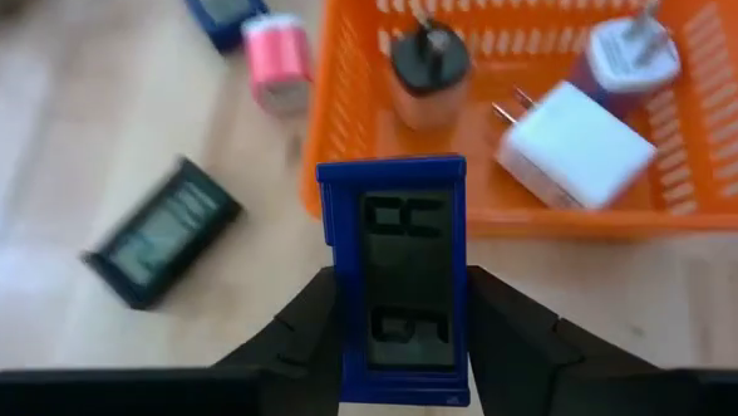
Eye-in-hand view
what depth is the blue clock seen at column 407, row 280 at
Answer in centimeters.
around 9.2 cm

what depth is pixel column 524, row 177 at
Answer in centimeters.
around 16.7 cm

what depth is pixel column 108, row 176 at
Answer in centimeters.
around 20.1 cm

